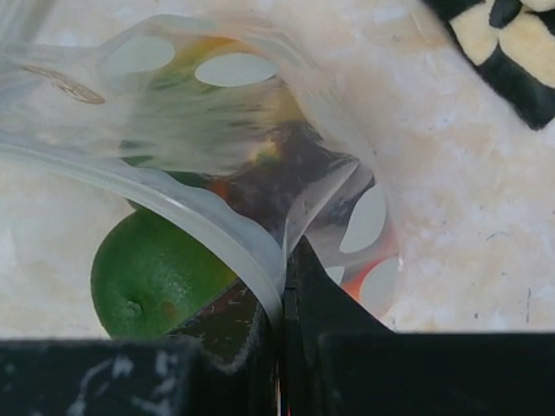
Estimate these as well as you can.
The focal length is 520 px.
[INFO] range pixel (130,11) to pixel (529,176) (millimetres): 298
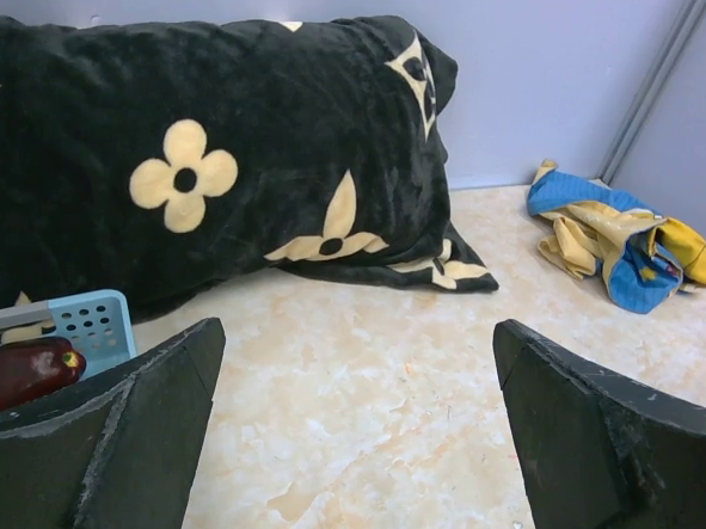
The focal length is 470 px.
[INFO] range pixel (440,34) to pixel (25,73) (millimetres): 537
